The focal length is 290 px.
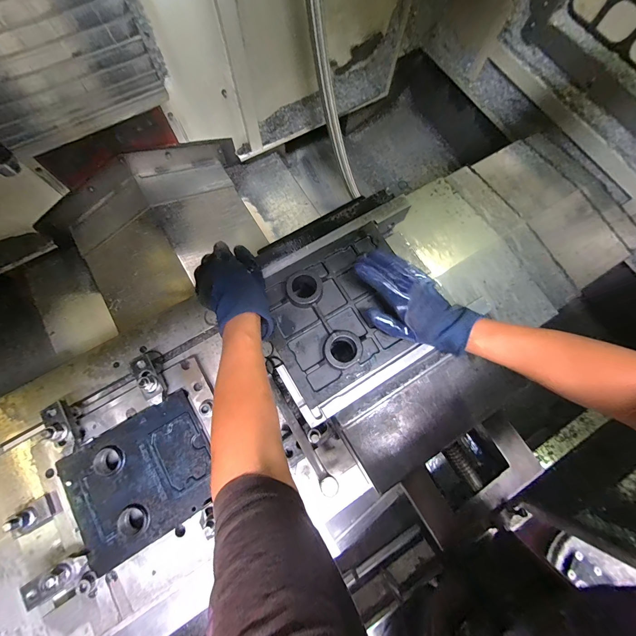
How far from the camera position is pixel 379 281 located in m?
0.42

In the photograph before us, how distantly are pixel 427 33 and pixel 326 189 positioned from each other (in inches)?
24.54

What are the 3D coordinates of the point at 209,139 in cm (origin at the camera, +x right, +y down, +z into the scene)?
(-38.6, -63.2, 104.5)

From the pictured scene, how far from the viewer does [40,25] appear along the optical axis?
1.799ft

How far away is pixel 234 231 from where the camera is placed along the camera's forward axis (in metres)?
1.02

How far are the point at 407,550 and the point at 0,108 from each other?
1.45 m

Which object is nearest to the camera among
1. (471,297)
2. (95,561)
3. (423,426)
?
(423,426)

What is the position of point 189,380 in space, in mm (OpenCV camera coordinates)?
(-262, 127, 600)

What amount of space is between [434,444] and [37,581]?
66.1 cm

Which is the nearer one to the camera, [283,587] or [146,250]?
[283,587]

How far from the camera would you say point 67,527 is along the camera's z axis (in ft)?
1.72

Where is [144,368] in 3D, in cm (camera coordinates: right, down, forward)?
(-33.6, 9.8, 56.9)

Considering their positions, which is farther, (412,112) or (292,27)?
(412,112)

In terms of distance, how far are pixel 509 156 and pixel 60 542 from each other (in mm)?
1410

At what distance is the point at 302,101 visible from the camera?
3.600ft

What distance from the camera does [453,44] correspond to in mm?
1021

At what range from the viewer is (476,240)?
76.5cm

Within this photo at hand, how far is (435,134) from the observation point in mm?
1276

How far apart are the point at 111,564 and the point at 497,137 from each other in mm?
1581

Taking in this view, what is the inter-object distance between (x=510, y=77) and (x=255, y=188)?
94.0cm

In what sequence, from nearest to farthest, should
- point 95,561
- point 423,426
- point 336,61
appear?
point 423,426 < point 95,561 < point 336,61

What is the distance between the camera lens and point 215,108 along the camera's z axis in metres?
0.96

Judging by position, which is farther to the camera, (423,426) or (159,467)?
(159,467)
